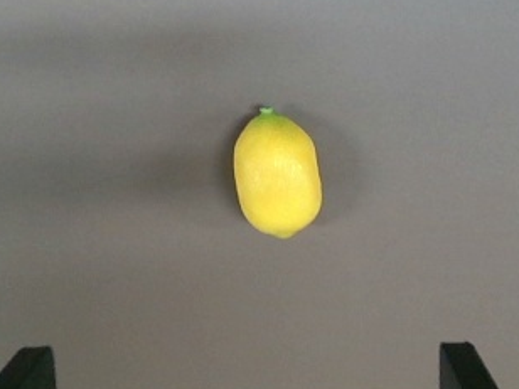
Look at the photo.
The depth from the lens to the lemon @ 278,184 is 43 centimetres.
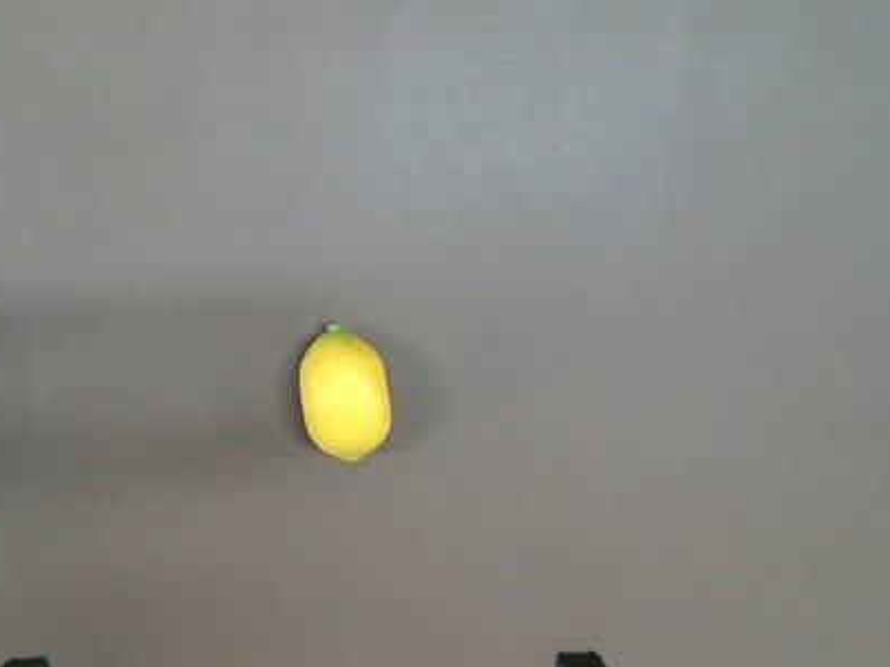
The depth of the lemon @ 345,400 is 55 centimetres.
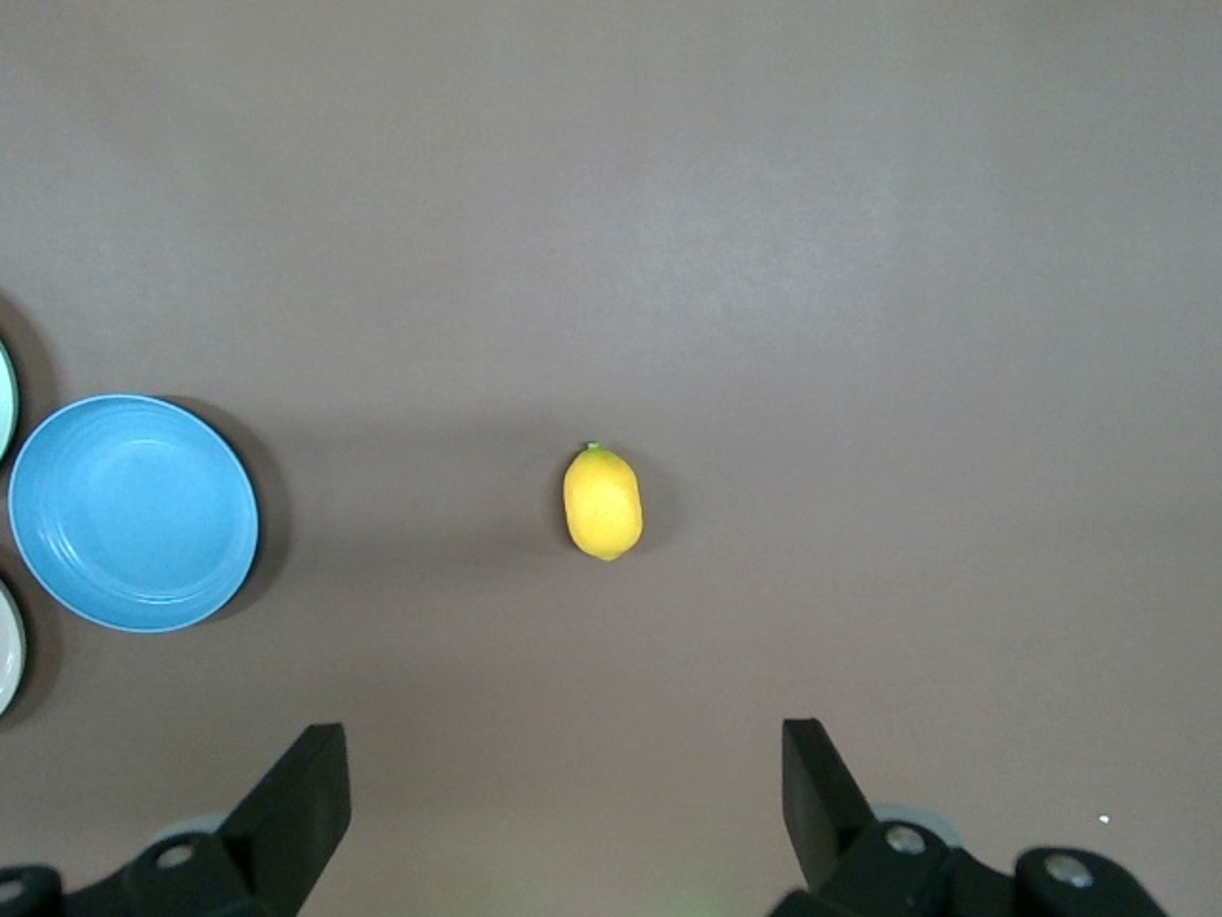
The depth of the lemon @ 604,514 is 55 centimetres.
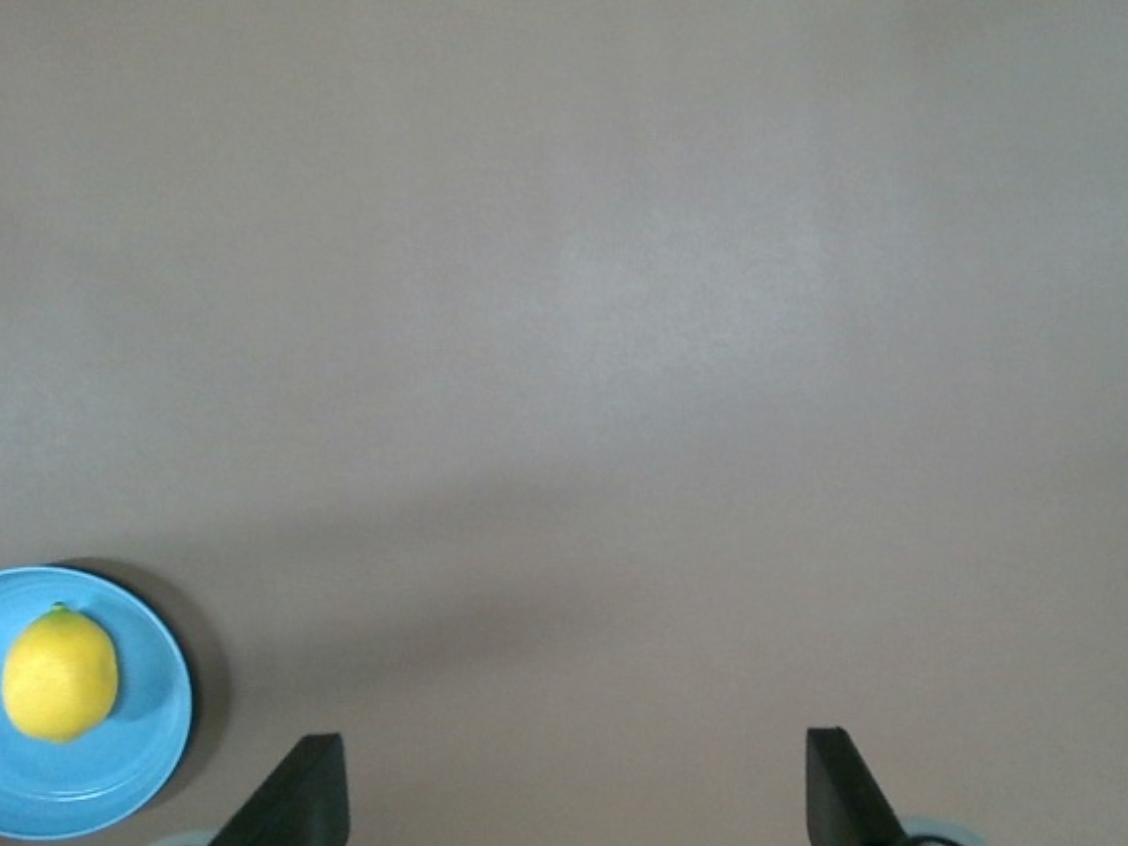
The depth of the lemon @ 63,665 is 51 centimetres.
